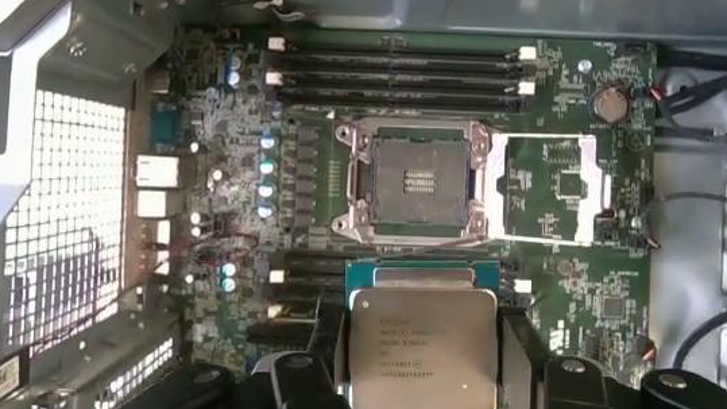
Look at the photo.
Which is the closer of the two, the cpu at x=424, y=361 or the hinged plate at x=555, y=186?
cpu

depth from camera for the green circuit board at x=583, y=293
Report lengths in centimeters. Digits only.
32.5

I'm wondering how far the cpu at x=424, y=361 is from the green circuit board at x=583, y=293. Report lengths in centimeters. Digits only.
20.5

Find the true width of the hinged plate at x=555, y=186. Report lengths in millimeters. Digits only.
68

